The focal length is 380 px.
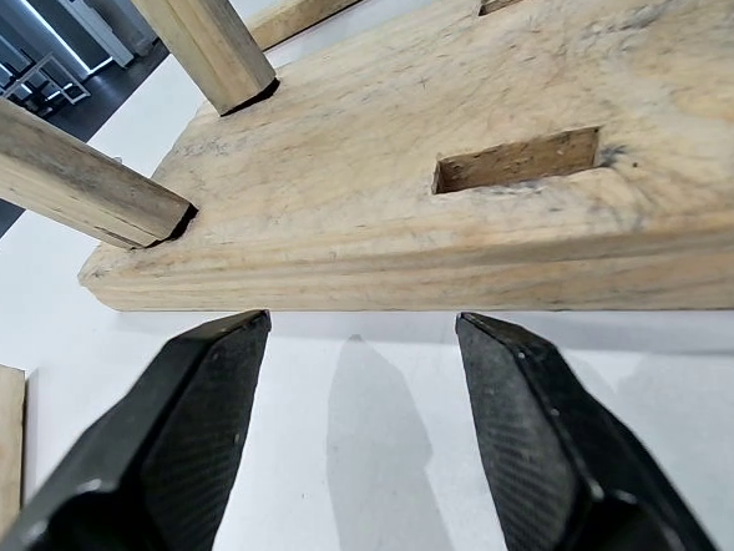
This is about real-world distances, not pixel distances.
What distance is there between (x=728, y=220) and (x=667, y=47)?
0.055 meters

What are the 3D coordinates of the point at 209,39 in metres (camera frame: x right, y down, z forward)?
(-0.078, -0.117, 0.199)

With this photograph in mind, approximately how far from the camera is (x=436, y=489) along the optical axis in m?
0.090

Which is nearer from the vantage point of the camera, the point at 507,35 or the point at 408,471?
the point at 408,471

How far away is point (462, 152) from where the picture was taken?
107mm

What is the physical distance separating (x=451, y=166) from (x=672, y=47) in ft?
0.191

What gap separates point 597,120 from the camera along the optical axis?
9.1cm

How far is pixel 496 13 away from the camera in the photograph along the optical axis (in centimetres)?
15.0

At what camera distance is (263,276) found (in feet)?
0.434

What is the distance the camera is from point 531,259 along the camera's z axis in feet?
0.285

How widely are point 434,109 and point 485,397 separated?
0.309ft

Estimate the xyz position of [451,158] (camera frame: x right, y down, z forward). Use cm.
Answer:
(2.4, -3.3, 10.9)

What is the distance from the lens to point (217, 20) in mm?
196

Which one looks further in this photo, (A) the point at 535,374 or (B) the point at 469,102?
(B) the point at 469,102

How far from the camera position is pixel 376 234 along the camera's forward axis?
0.342 ft

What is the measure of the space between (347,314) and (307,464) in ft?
0.165

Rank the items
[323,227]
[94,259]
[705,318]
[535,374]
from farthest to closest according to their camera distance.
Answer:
[94,259]
[323,227]
[705,318]
[535,374]

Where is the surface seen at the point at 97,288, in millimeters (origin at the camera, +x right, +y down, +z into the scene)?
(-131, 7, 186)

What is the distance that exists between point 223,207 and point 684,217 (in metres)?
0.147

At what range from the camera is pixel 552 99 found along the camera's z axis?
0.338ft

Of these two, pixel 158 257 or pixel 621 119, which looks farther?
pixel 158 257

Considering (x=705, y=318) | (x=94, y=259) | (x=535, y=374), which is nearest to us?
(x=535, y=374)

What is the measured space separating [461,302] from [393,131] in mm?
63
